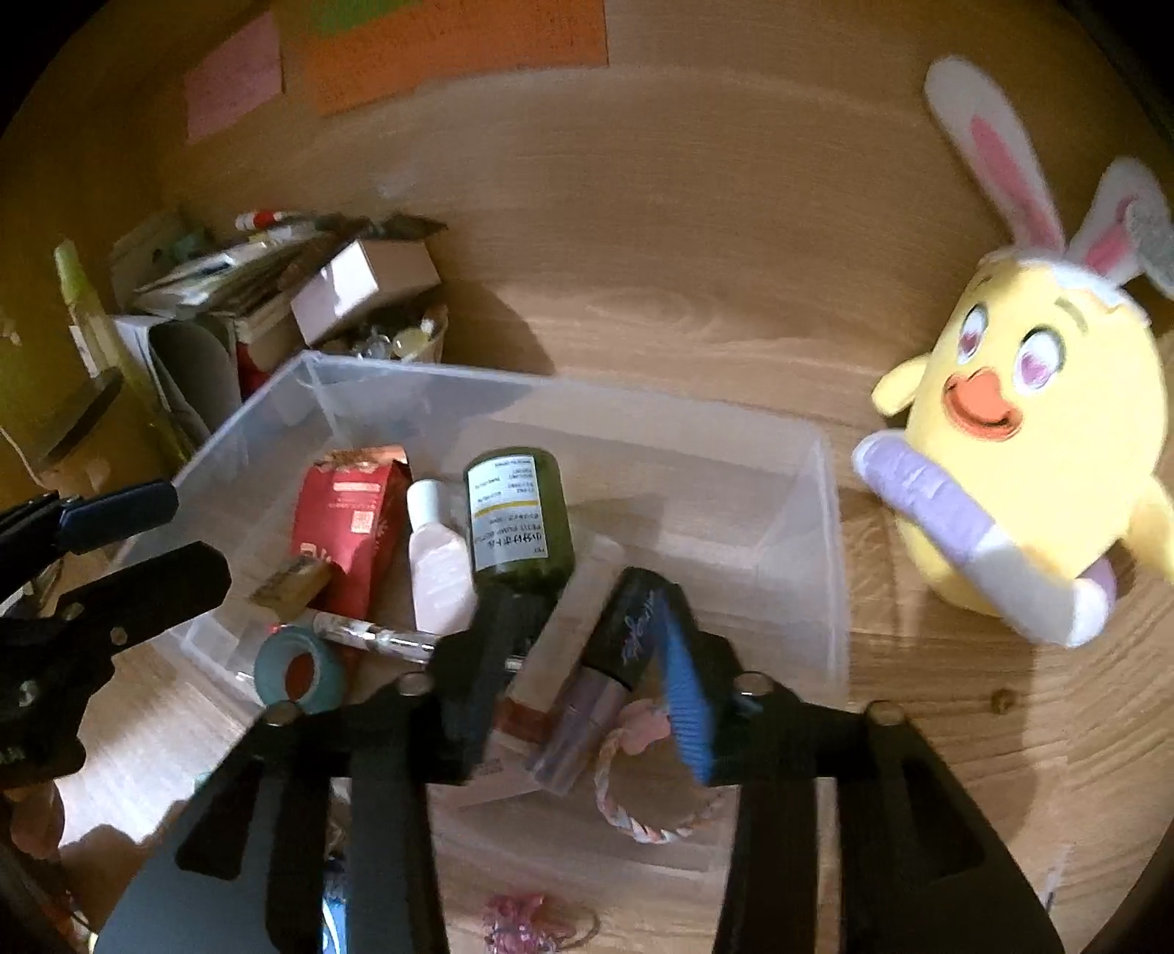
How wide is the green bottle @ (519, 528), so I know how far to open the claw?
3.7 cm

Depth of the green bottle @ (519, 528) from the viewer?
16.3 cm

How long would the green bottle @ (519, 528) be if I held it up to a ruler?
5.6 cm

